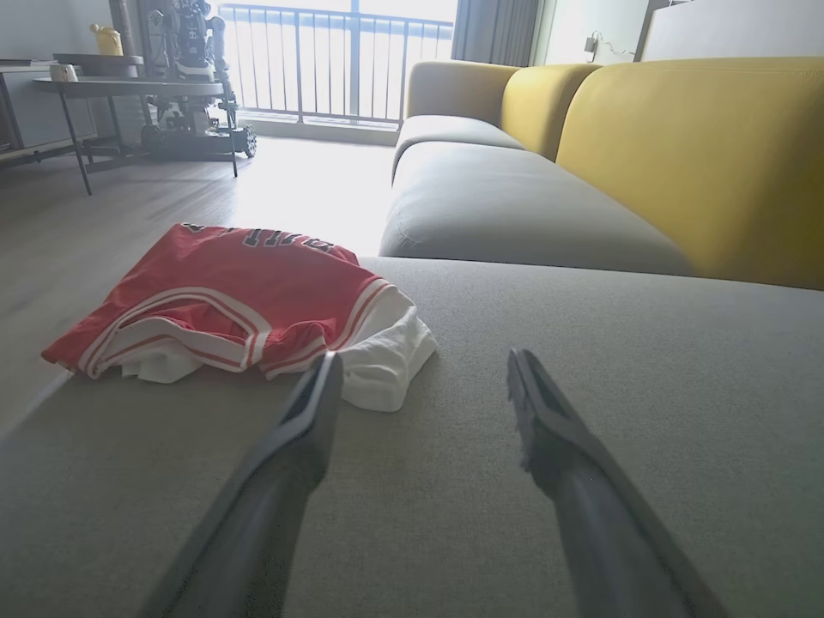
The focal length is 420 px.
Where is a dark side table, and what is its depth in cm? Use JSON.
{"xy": [132, 88], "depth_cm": 186.8}
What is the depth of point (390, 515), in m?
0.226
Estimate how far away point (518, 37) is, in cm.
331.9
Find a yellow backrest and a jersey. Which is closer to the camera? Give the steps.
Yellow backrest: at (757, 162), depth ≈ 67.1 cm
Jersey: at (233, 297), depth ≈ 35.6 cm
Depths: 35.6 < 67.1
Closer to the camera: jersey
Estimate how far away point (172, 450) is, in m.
0.251
